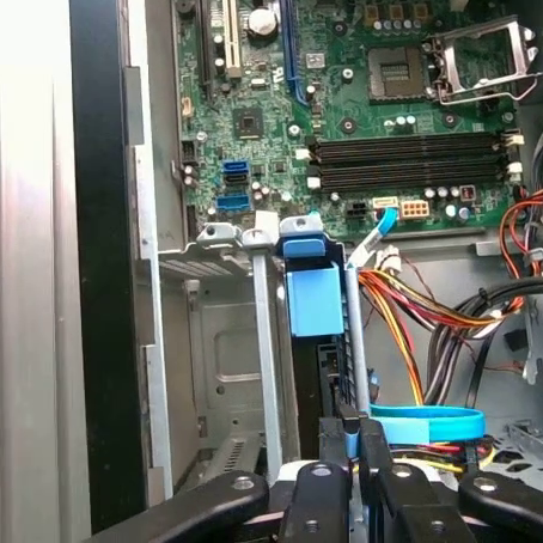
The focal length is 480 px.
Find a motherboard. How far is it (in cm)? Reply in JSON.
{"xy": [324, 105], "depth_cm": 34.9}
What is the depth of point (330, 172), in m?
0.338
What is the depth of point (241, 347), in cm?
34.3
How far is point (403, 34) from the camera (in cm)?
35.6
